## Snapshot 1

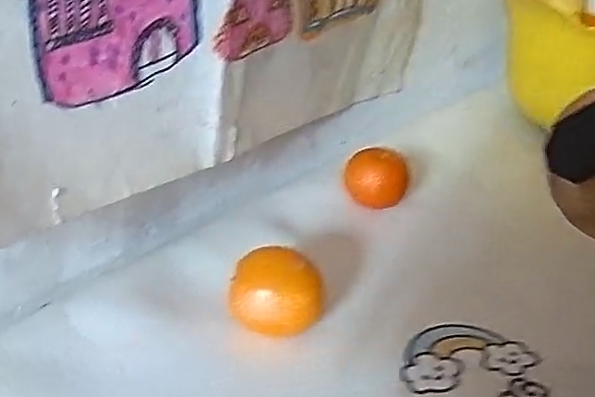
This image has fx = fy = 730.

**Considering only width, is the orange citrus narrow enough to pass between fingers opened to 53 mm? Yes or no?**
Yes

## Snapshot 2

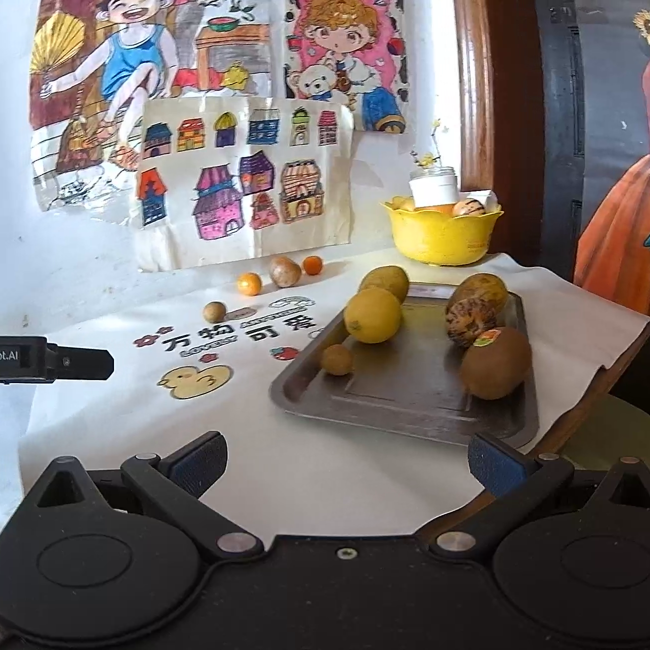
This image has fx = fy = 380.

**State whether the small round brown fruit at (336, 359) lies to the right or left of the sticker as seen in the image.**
Right

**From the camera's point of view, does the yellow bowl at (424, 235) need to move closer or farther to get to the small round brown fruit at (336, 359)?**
Closer

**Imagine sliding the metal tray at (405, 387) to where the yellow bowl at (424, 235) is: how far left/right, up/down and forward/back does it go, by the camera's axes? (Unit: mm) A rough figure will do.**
Right by 75 mm; up by 210 mm; forward by 260 mm

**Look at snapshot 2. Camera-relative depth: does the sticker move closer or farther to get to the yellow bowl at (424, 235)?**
Farther

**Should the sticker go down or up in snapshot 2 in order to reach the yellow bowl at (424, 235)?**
Up

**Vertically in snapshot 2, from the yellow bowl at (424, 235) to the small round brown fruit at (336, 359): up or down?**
Down

